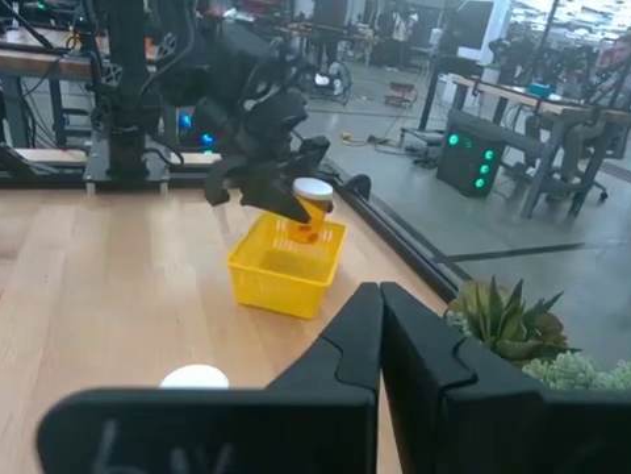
Between the spot at pixel (392, 80) and the spot at pixel (610, 310), what's the distance, in feet?
Answer: 11.4 ft.
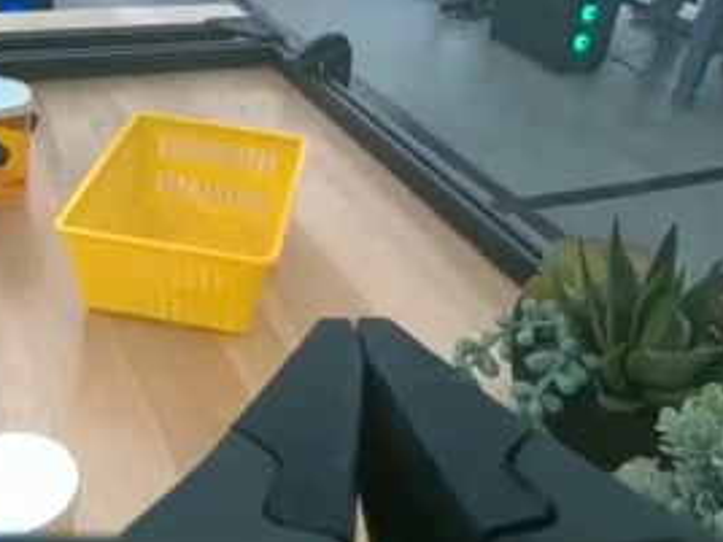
Between the spot at pixel (673, 505) and the spot at pixel (392, 44), what's the distance, in feet?
Answer: 12.0 ft.
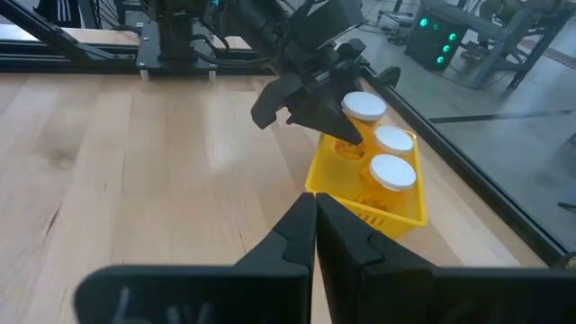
Between the spot at pixel (517, 53) and the spot at pixel (83, 73), what's the distance, in feet?
Answer: 13.4 ft.
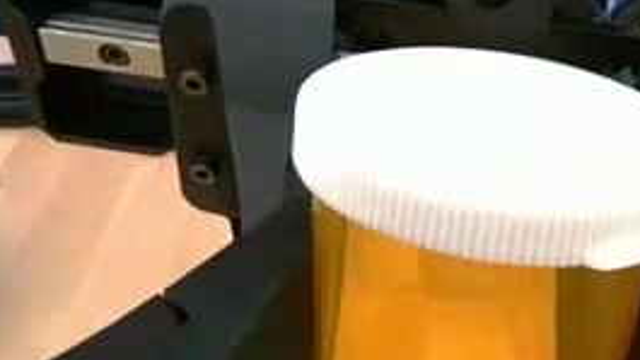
Between the spot at pixel (242, 184) and the spot at pixel (107, 114), what's the distance, in feet?
Answer: 0.2 ft.
